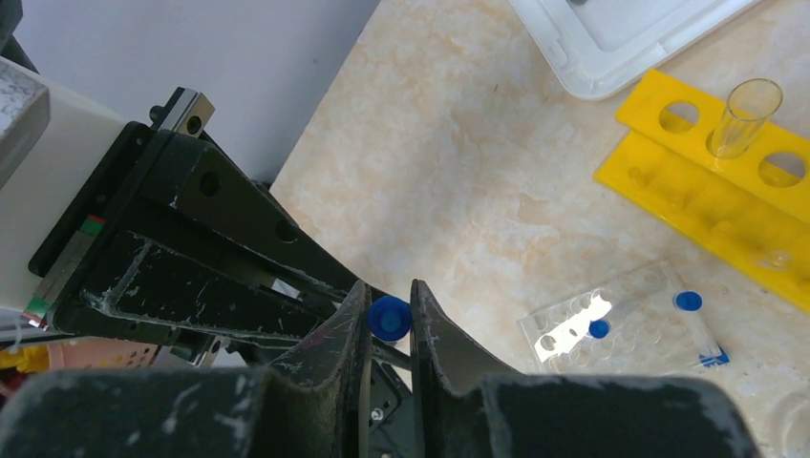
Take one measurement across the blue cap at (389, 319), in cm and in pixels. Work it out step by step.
Physical size ≈ 1.3 cm
Edges: (389, 296), (389, 341)
Apparent size = 341 - 296 = 45 px
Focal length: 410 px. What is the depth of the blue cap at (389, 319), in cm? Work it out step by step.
Depth = focal length · physical size / apparent size = 410 · 1.3 / 45 = 11.8 cm
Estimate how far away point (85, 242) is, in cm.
10.8
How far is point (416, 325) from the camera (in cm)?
10.0
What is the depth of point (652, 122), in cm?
27.4
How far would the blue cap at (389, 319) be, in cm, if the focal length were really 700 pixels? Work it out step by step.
Depth = focal length · physical size / apparent size = 700 · 1.3 / 45 = 20.2 cm
